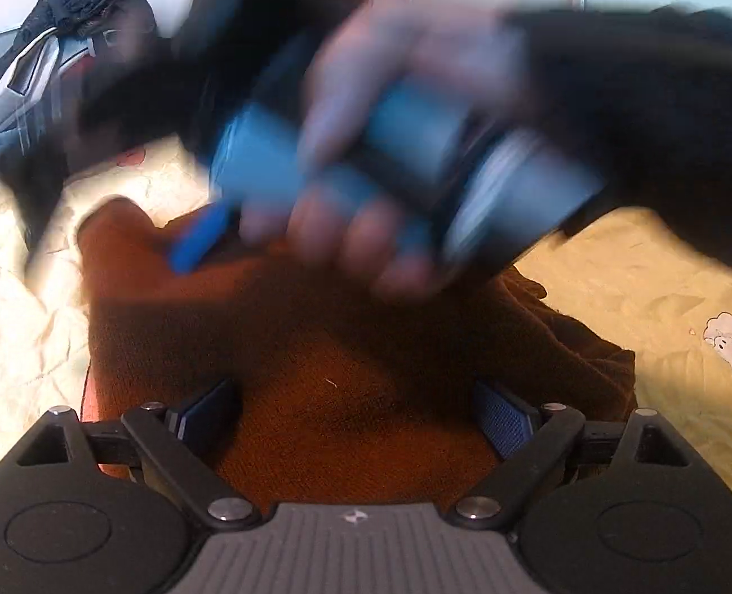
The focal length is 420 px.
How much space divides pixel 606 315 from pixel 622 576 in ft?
0.76

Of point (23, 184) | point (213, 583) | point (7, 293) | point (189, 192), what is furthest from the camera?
point (189, 192)

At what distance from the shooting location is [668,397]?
0.18 metres

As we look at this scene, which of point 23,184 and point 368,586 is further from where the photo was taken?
point 23,184

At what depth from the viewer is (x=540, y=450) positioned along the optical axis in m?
0.08

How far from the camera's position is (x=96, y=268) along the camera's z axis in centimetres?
17.9

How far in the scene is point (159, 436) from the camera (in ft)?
0.26

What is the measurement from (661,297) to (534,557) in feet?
0.94

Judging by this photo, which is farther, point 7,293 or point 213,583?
point 7,293

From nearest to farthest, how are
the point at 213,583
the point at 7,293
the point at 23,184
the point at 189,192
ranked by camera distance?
1. the point at 213,583
2. the point at 23,184
3. the point at 7,293
4. the point at 189,192

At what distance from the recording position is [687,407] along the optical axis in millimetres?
172

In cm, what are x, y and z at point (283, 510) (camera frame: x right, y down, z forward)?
(-1.3, 3.5, 6.1)

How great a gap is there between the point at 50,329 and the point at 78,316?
0.02 m

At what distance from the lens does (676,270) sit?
292 mm

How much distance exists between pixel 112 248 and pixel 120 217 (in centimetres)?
4.0

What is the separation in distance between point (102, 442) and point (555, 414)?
106mm

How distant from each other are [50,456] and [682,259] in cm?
44.4

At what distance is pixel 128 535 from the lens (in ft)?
0.16

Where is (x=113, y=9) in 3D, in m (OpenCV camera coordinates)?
(-1.098, -1.252, 1.263)

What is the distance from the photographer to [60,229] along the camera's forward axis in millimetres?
285

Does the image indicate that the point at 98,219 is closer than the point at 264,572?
No

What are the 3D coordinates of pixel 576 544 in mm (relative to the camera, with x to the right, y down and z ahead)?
(31, 37, 49)

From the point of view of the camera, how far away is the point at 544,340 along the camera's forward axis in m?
0.14
